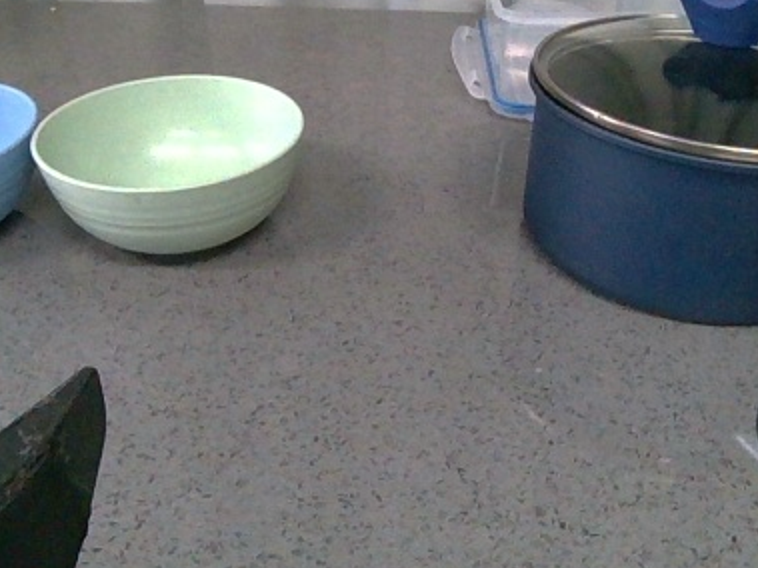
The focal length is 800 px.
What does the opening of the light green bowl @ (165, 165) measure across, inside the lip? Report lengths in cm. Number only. 12.7
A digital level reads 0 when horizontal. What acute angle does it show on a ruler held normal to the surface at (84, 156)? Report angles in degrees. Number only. 28
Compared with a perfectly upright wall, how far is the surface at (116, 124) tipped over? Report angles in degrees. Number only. 22
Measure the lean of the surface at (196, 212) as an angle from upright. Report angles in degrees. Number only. 12
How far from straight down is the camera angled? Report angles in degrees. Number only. 54
